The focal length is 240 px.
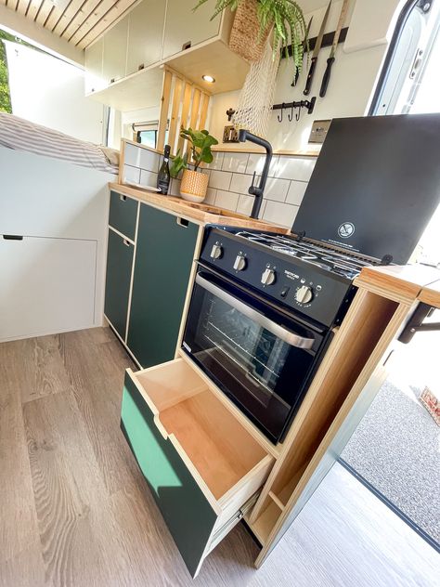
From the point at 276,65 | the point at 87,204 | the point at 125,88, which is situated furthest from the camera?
the point at 125,88

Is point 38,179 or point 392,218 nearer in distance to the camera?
point 392,218

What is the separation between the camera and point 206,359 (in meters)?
0.90

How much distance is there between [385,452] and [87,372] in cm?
173

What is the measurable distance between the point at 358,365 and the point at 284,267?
34 centimetres

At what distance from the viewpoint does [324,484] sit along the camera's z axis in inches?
42.5

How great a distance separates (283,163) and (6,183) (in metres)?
1.43

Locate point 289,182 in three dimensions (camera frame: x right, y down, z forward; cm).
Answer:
(36, -57, 121)

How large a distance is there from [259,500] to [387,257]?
905 mm

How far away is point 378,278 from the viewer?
45 centimetres

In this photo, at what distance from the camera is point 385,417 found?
4.91 feet

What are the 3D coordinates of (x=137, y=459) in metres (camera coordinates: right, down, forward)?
(-0.29, 0.59, 0.84)

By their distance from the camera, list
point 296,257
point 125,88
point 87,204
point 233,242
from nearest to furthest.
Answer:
1. point 296,257
2. point 233,242
3. point 87,204
4. point 125,88

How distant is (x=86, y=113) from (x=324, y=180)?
3.77m

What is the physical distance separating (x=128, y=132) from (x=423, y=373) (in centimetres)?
363

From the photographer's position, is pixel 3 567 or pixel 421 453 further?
pixel 421 453

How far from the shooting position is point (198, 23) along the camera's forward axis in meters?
1.16

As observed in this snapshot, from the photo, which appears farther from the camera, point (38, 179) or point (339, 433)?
point (38, 179)

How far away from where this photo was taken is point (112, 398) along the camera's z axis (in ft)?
4.07

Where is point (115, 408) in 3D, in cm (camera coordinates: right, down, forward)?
(-53, 58, 120)

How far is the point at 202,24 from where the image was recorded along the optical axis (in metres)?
1.13

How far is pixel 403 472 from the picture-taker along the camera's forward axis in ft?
3.91

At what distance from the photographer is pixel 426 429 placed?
146 centimetres
